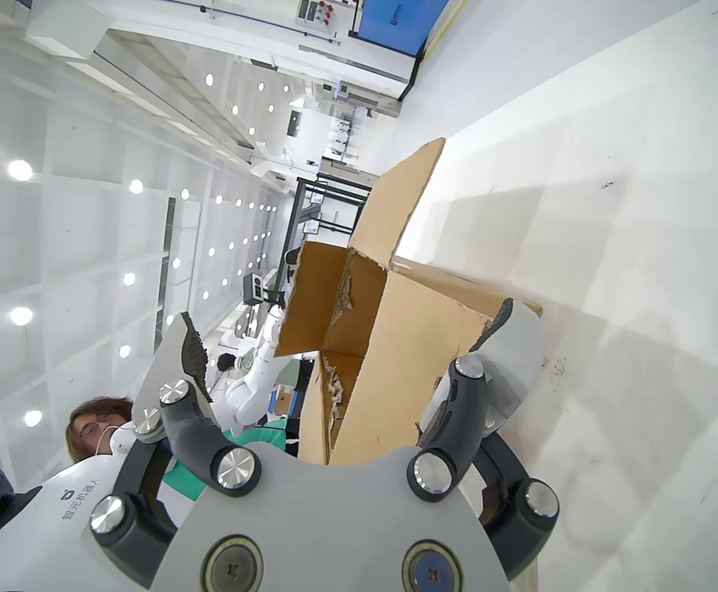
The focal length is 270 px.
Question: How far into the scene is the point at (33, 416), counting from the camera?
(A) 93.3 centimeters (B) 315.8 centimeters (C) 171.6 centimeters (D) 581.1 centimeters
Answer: B

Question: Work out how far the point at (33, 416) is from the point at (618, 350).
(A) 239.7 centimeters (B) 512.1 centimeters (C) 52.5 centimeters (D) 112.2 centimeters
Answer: B

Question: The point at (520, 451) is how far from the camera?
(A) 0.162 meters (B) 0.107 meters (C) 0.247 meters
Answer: C

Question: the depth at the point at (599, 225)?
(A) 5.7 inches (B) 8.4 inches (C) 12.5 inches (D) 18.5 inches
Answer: B

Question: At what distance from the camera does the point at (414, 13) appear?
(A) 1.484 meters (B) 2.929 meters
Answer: B

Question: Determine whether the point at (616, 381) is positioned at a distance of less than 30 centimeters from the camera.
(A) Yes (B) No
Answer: A

